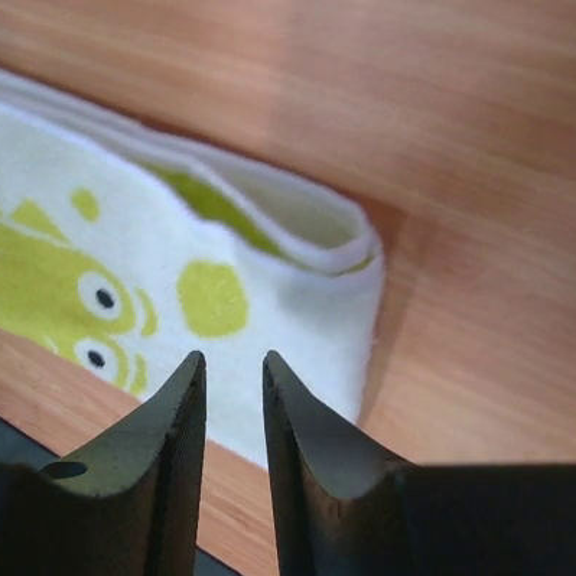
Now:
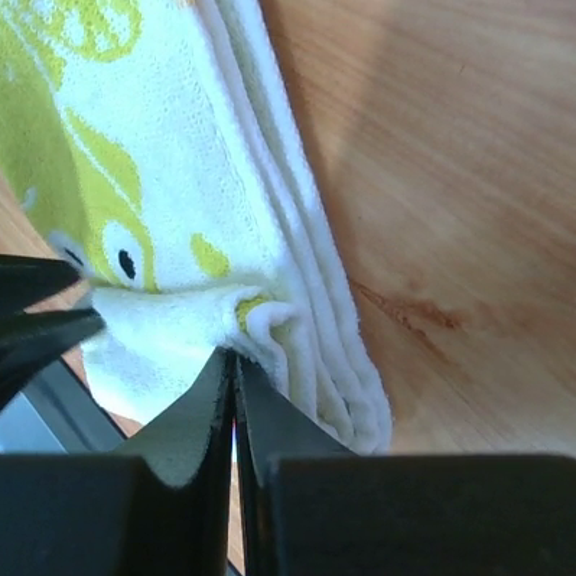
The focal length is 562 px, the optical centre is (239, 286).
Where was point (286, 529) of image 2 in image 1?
on the gripper
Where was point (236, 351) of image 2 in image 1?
moved
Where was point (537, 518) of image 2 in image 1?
on the gripper
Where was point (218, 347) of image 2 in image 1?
moved
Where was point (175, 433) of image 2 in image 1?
on the gripper
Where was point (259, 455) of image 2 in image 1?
on the gripper
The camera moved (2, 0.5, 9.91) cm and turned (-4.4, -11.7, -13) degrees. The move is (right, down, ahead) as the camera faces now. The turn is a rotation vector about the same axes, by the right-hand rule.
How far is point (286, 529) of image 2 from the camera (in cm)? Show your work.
Match in image 1: it moves with the camera, so can't triangulate
Estimated depth ≈ 3.3 cm
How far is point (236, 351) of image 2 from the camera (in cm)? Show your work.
Match in image 1: it moved, so can't triangulate
Estimated depth ≈ 13.4 cm
